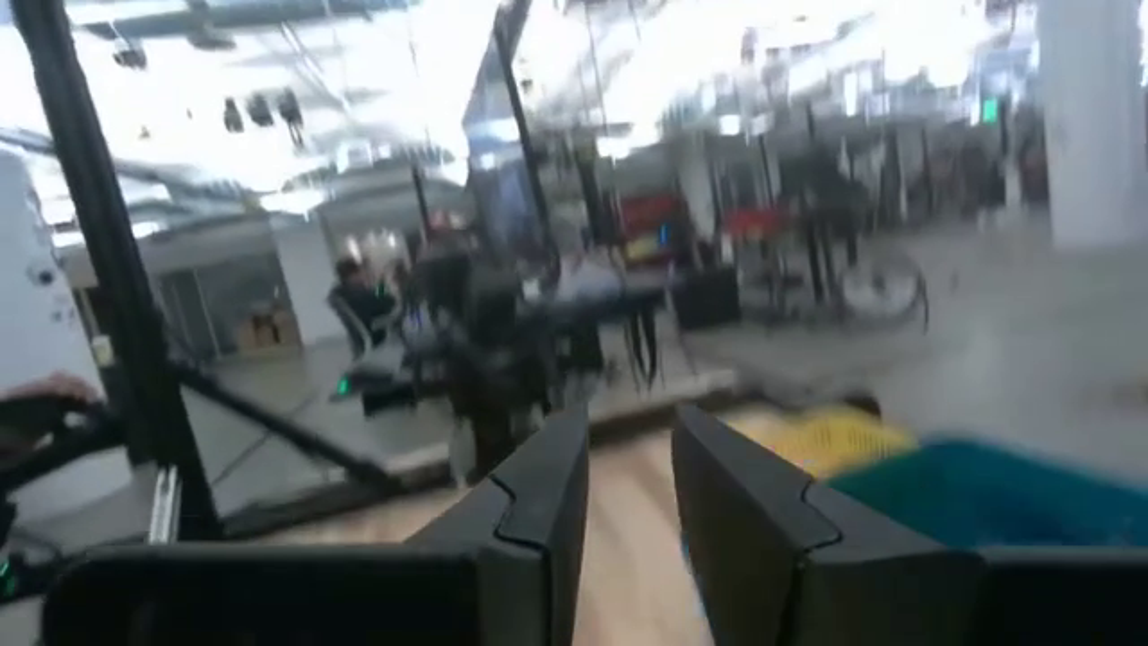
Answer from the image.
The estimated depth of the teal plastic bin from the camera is 18.2in.
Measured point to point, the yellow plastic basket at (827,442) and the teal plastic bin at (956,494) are 5.0in apart.
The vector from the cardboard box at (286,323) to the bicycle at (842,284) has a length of 173.6in.
